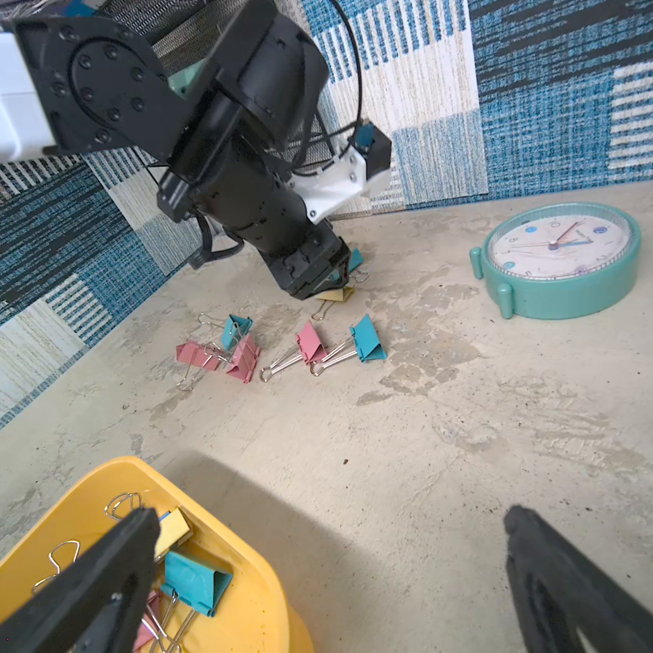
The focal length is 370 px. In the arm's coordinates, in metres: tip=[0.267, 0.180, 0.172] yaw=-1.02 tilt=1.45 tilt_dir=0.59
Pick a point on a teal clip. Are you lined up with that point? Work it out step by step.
Teal clip: pixel (197, 581)
Going straight down, the gripper lands: below the image
Error right in the image: about -0.155 m
Error up in the image: about 0.068 m
Image right, in the arm's axes = (cos(yaw), sin(yaw)) = (cos(-1.02), sin(-1.02)) = (0.523, -0.852)
Image up, in the arm's axes = (-sin(yaw), cos(yaw)) = (0.852, 0.523)
Move = error right * image right + error up * image up = -0.155 * (0.523, -0.852) + 0.068 * (0.852, 0.523) = (-0.023, 0.168) m
Target = tip + move = (0.267, 0.180) + (-0.023, 0.168) = (0.244, 0.348) m
Distance to move = sqrt((-0.023)^2 + 0.168^2) = 0.170 m
Lined up (within 0.02 m)? 0.170 >= 0.02, so no
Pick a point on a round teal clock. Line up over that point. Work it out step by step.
Round teal clock: pixel (556, 264)
Going straight down, the gripper lands: below the image
Error right in the image: about 0.169 m
Error up in the image: about 0.248 m
Image right, in the arm's axes = (cos(yaw), sin(yaw)) = (cos(-1.02), sin(-1.02)) = (0.523, -0.852)
Image up, in the arm's axes = (-sin(yaw), cos(yaw)) = (0.852, 0.523)
Move = error right * image right + error up * image up = 0.169 * (0.523, -0.852) + 0.248 * (0.852, 0.523) = (0.300, -0.014) m
Target = tip + move = (0.267, 0.180) + (0.300, -0.014) = (0.567, 0.166) m
Distance to move = sqrt(0.300^2 + (-0.014)^2) = 0.300 m
Lined up before the move (within 0.02 m)? 0.300 >= 0.02, so no
